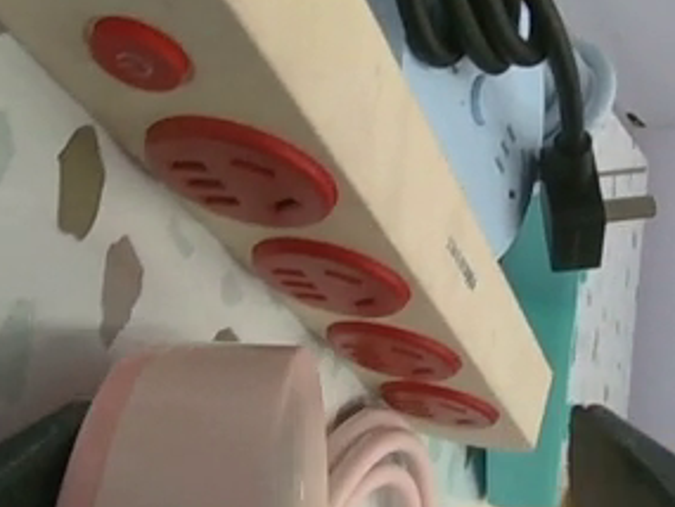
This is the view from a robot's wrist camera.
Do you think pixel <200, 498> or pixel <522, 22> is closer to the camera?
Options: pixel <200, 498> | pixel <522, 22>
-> pixel <200, 498>
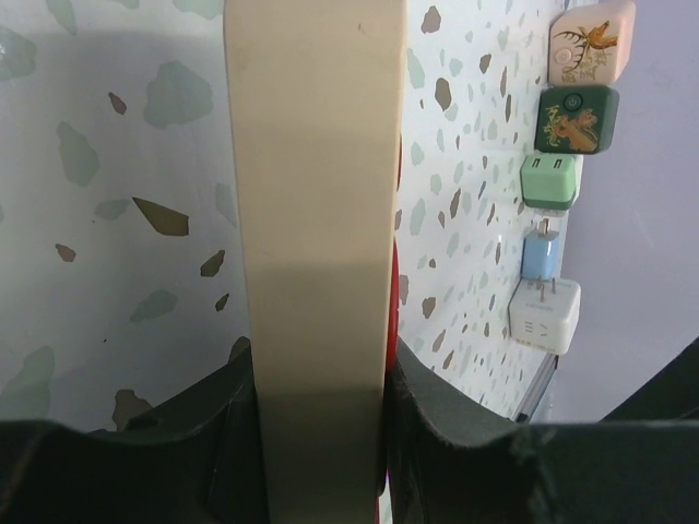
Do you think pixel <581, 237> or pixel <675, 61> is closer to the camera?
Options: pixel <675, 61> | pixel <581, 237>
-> pixel <675, 61>
